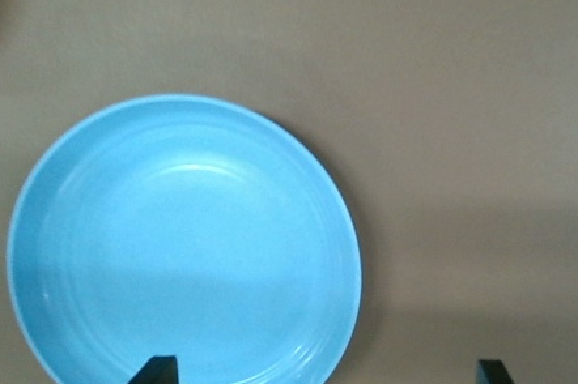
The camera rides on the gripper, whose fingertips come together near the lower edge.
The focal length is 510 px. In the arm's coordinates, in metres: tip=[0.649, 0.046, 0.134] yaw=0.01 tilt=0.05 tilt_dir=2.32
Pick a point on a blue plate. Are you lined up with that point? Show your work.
Blue plate: pixel (181, 230)
Spot straight below the gripper: (351, 275)
Gap right in the picture ≈ -0.101 m
Gap up in the picture ≈ 0.024 m
Picture right, in the arm's axes = (cos(yaw), sin(yaw)) = (cos(0.01), sin(0.01)) = (1.000, 0.010)
Picture up, in the arm's axes = (-sin(yaw), cos(yaw)) = (-0.010, 1.000)
Move = gap right × picture right + gap up × picture up = -0.101 × (1.000, 0.010) + 0.024 × (-0.010, 1.000) = (-0.101, 0.023) m
New position = tip + move = (0.649, 0.046) + (-0.101, 0.023) = (0.548, 0.069) m
Length of the move = √((-0.101)² + 0.023²) = 0.104 m
Lined up (within 0.02 m)? 0.104 ≥ 0.02, so no
